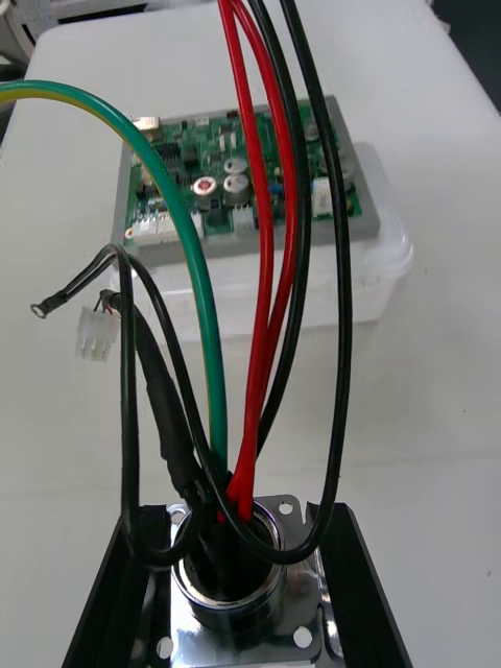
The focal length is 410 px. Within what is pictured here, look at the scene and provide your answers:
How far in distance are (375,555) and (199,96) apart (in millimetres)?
646

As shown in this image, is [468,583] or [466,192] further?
[466,192]

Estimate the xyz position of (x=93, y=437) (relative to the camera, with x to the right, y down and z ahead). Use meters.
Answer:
(-0.141, 0.097, 0.375)

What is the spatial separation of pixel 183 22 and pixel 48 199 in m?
0.47

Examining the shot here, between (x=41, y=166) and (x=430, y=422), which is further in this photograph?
(x=41, y=166)

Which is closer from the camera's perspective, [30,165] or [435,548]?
[435,548]

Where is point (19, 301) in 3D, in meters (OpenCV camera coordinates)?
(-0.260, -0.036, 0.465)

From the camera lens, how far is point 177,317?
0.35 metres

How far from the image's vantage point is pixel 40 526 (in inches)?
13.36

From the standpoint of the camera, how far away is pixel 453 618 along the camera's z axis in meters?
0.28

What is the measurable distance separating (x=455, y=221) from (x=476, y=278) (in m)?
0.08

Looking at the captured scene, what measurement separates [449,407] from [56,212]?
512mm

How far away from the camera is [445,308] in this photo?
0.41 meters

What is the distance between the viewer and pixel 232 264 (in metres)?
0.30

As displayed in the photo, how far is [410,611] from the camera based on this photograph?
11.29 inches

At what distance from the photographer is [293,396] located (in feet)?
1.24

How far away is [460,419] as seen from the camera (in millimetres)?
352

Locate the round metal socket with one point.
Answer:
(232, 569)
